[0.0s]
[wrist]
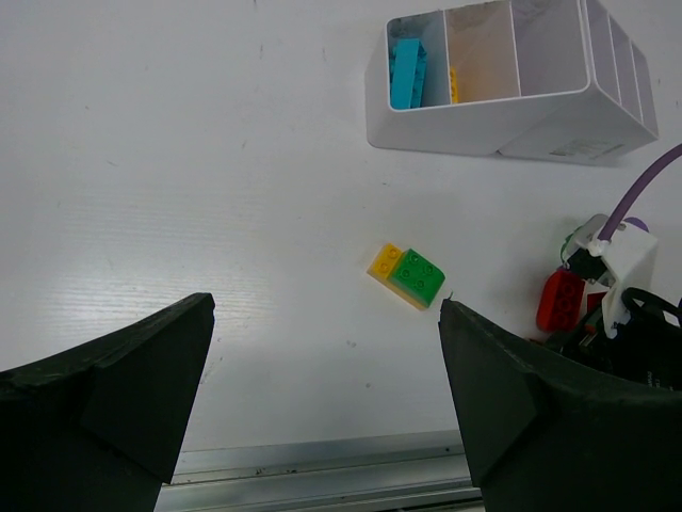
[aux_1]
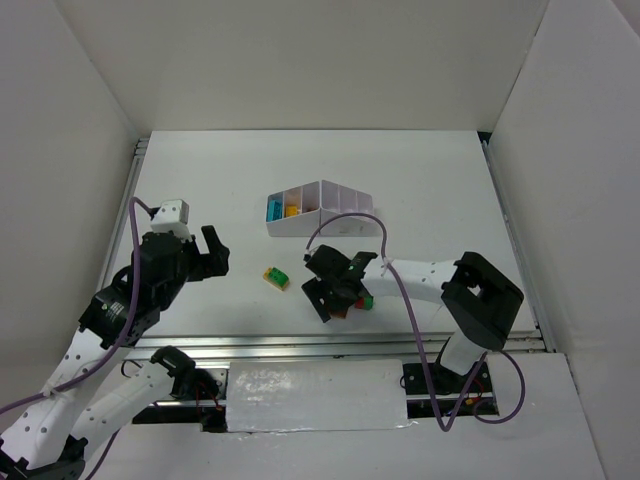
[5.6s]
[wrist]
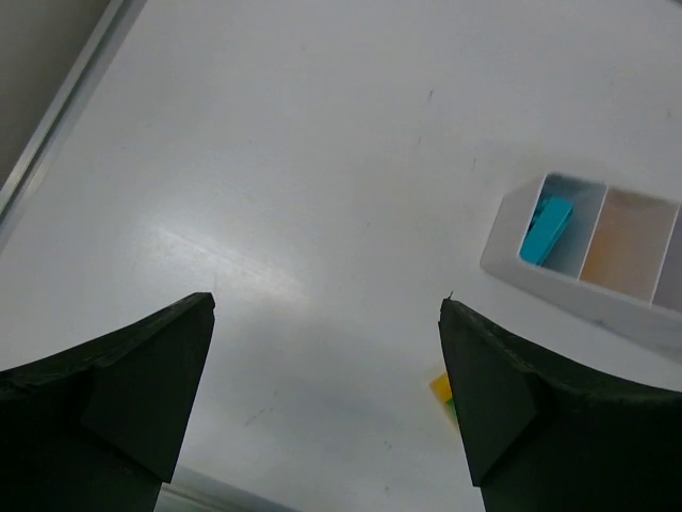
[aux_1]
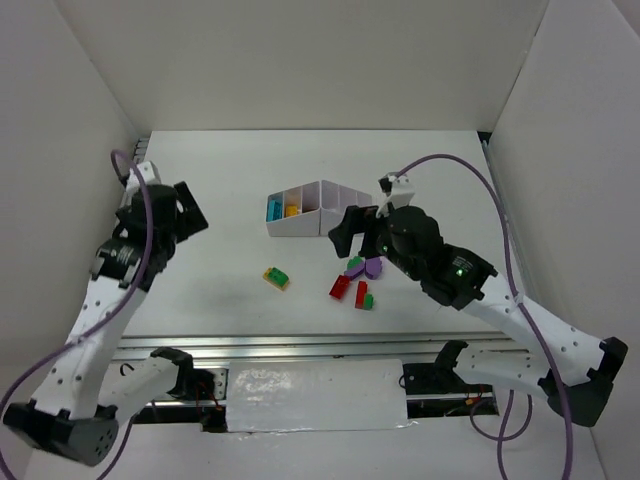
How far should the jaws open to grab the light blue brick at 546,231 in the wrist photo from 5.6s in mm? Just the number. 26
